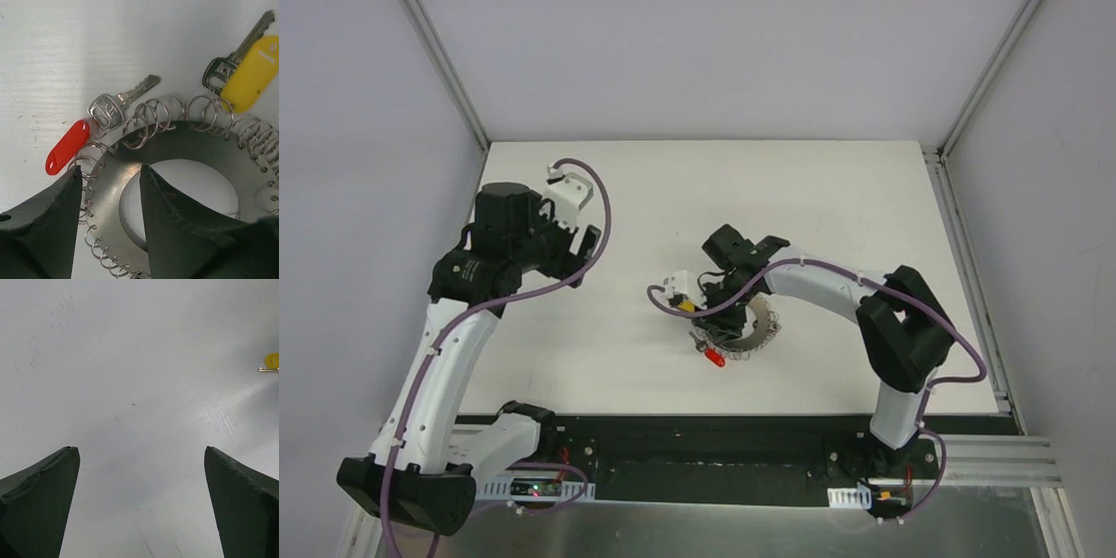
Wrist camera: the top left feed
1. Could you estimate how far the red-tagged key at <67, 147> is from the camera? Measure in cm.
18.0 cm
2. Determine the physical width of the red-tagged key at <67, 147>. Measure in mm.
15 mm
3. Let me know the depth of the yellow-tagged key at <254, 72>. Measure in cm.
14.9 cm
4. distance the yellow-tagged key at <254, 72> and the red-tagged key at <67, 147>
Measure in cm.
13.0 cm
